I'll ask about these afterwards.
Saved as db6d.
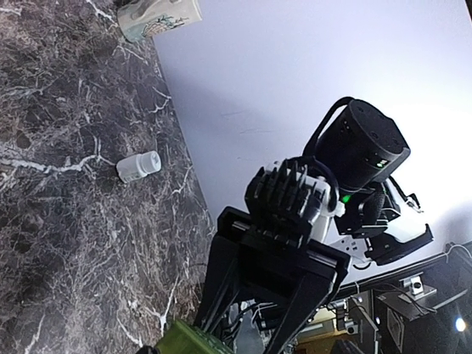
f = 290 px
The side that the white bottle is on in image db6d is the left.
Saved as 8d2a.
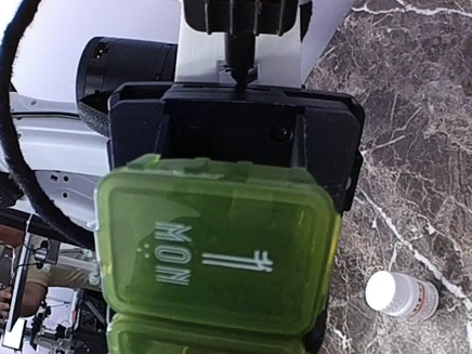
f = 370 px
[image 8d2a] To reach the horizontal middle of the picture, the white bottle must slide left.
